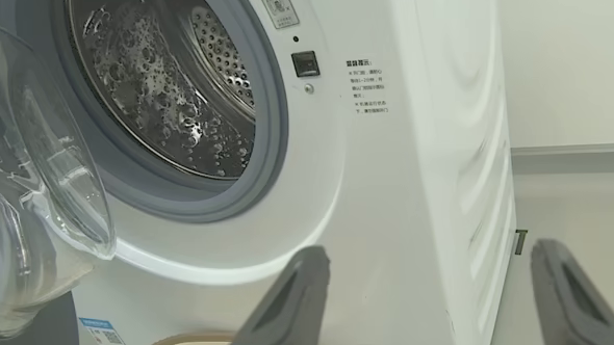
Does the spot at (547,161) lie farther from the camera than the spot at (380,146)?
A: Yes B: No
A
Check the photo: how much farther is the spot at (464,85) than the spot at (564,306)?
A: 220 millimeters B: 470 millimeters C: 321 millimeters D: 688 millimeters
B
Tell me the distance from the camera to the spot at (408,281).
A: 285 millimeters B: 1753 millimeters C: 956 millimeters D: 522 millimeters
D
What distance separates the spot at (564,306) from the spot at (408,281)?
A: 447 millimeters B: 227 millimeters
A
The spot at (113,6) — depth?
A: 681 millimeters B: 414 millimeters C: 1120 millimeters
A
